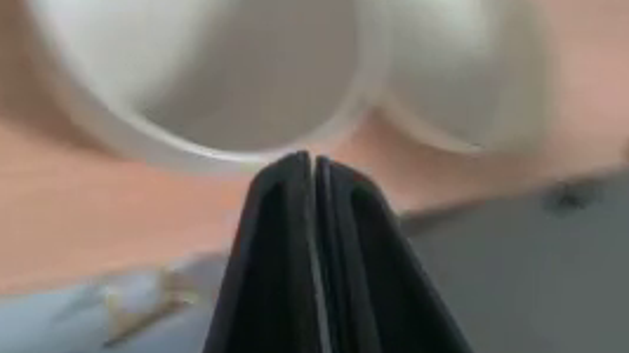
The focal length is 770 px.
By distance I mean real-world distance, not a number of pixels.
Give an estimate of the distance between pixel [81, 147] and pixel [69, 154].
About 0.6 centimetres

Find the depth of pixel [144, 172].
About 30.9 centimetres

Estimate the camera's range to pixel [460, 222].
About 77.7 centimetres

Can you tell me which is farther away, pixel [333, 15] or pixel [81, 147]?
Pixel [333, 15]

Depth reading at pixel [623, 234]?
About 65.0 centimetres

